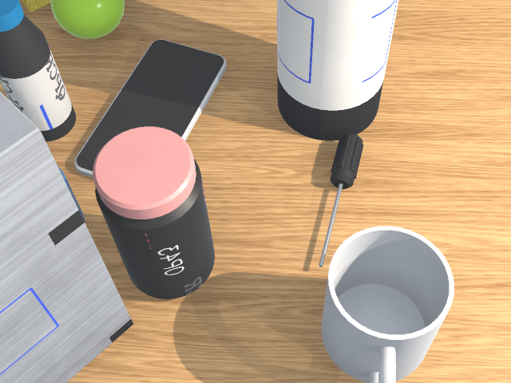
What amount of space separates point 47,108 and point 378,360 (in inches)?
12.76

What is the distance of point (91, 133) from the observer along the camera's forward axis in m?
0.578

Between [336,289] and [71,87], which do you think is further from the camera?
[71,87]

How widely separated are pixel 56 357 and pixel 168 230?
113mm

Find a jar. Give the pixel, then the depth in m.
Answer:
[156, 211], 0.399 m

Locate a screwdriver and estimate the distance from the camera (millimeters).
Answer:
(343,174), 533 millimeters

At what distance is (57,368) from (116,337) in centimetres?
5.0

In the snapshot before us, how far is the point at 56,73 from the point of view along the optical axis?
0.543 metres

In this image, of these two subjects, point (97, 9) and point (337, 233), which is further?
point (97, 9)

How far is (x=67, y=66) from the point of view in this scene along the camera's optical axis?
630mm

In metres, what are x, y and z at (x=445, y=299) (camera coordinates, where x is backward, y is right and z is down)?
(-0.415, 0.115, 0.066)

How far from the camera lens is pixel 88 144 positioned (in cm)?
57.1

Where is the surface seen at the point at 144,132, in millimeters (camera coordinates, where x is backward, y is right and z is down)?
(-423, -68, -37)

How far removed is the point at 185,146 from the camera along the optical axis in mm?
416

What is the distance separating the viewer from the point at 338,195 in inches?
20.95

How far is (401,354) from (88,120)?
336 millimetres

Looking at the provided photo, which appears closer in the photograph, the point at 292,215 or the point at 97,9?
the point at 292,215

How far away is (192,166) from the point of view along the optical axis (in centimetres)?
41.0

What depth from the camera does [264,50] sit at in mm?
633
